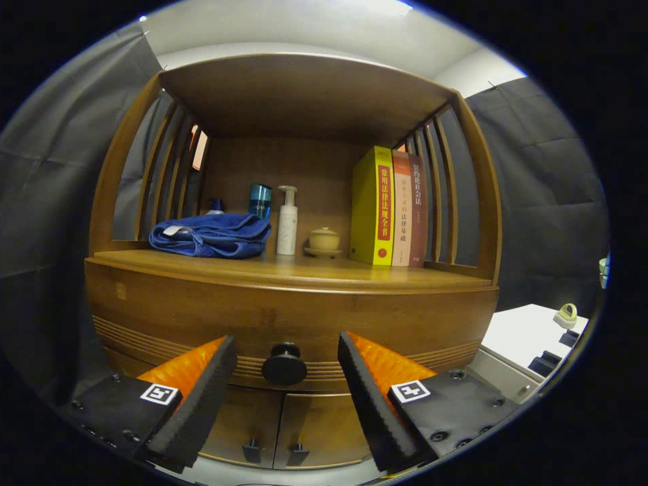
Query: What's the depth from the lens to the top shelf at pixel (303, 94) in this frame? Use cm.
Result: Roughly 37.1 cm.
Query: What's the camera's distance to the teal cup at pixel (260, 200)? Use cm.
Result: Roughly 49.7 cm.
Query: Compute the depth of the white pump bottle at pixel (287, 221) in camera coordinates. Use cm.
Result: Roughly 52.2 cm.
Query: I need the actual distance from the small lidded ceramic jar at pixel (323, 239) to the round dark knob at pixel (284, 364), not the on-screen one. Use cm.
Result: Roughly 36.6 cm.
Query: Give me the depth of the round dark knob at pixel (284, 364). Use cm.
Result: Roughly 15.3 cm.
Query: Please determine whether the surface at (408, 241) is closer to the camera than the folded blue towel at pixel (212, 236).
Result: Nope.
